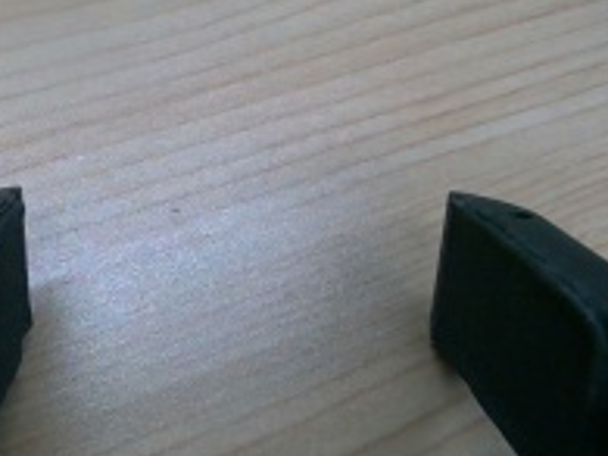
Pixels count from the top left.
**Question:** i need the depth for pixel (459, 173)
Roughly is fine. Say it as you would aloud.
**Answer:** thirteen centimetres

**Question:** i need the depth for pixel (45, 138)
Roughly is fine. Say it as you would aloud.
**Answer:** twelve centimetres

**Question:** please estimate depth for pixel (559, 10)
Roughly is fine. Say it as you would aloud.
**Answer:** sixteen centimetres

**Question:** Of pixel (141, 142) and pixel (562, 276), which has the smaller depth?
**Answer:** pixel (562, 276)

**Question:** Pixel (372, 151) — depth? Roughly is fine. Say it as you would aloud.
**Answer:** thirteen centimetres

